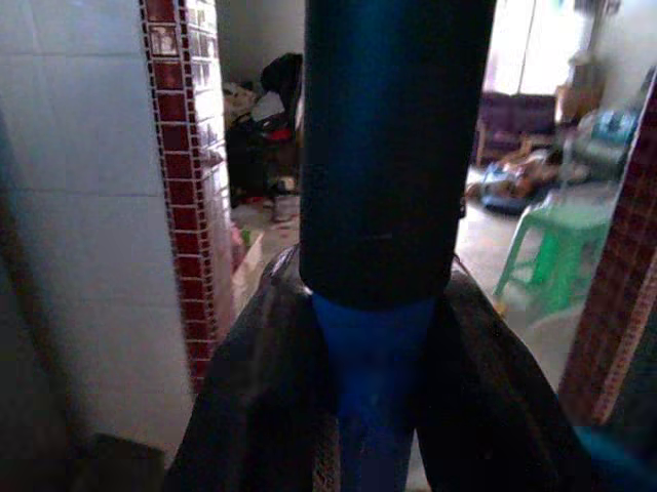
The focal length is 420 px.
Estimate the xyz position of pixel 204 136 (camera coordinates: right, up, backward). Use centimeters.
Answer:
(-20.2, 17.1, -67.9)

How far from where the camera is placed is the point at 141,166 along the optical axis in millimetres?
696

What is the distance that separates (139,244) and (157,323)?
17.2 centimetres

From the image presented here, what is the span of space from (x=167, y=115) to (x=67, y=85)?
0.167 meters

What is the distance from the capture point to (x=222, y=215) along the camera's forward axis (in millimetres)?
776

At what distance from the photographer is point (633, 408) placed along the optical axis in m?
0.875

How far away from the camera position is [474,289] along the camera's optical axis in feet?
0.232

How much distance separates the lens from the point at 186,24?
602 mm

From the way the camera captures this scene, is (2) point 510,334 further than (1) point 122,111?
No

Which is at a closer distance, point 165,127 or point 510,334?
point 510,334

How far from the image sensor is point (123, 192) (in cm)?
72.1

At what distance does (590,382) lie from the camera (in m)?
0.977

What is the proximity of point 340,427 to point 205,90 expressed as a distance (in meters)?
0.690

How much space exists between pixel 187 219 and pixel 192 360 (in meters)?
0.306

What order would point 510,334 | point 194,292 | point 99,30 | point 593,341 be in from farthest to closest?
point 593,341 > point 194,292 > point 99,30 > point 510,334

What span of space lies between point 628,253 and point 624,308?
116 millimetres

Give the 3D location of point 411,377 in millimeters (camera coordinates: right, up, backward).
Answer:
(14, -23, -70)

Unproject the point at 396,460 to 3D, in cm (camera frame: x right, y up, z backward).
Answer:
(1.3, -4.2, -7.9)

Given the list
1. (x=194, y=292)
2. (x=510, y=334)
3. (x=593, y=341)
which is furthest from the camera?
(x=593, y=341)

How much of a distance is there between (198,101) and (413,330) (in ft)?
2.172

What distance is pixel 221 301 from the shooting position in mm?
802

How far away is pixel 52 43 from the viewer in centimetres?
63.2

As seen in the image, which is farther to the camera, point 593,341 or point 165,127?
point 593,341
